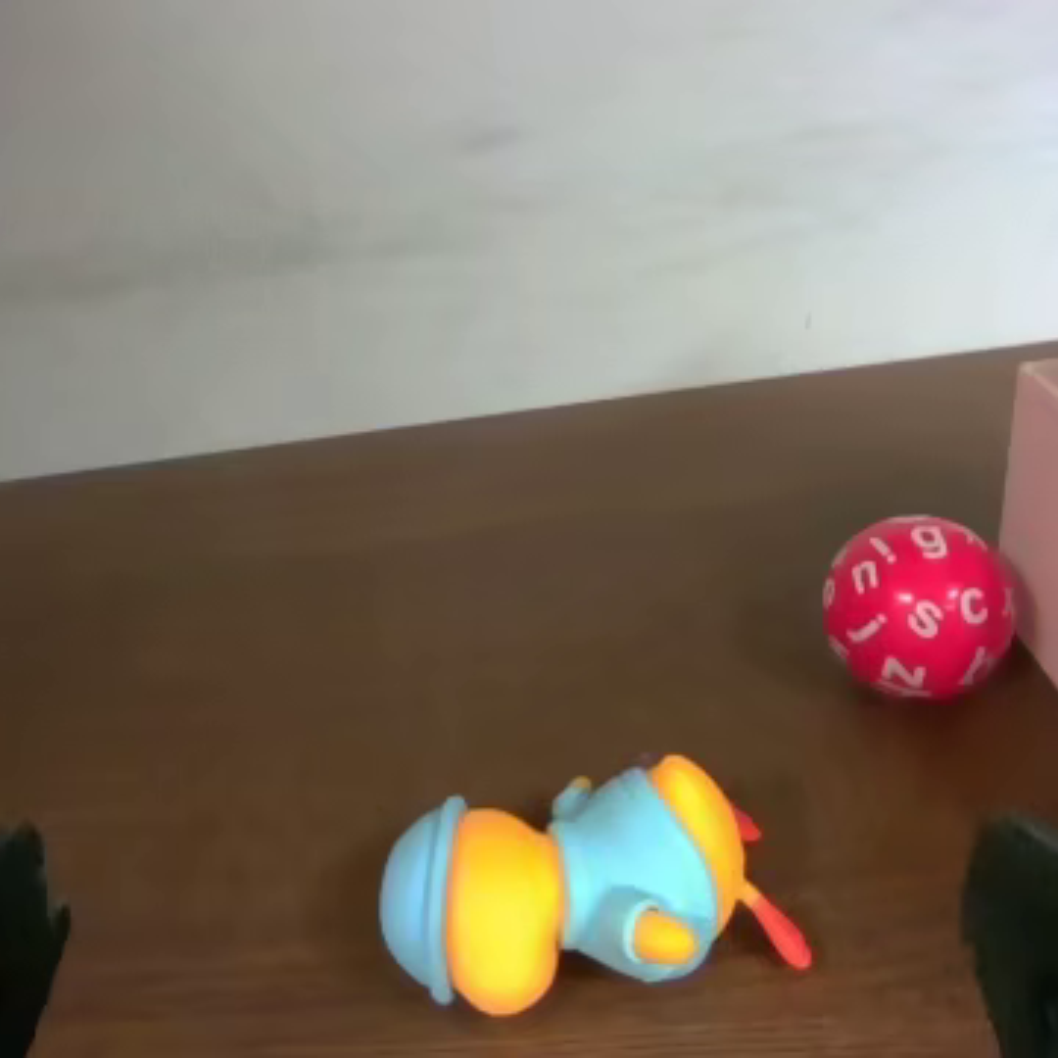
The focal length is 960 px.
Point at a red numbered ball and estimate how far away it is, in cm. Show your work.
Pixel: (918, 586)
Opposite edges: (824, 608), (1012, 608)
Apparent size = 1012 - 824 = 188 px
Real size ≈ 6.1 cm
Distance from the camera = focal length * real size / apparent size = 960 * 6.1 / 188 = 31.1 cm
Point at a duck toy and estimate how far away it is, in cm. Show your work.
Pixel: (618, 886)
Opposite edges: (380, 918), (746, 860)
Apparent size = sqrt((746 - 380)^2 + (918 - 860)^2) = 371 px
Real size ≈ 10.2 cm
Distance from the camera = focal length * real size / apparent size = 960 * 10.2 / 371 = 26.4 cm
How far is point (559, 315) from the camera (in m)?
0.607
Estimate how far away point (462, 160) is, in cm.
56.4
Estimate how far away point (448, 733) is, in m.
0.369
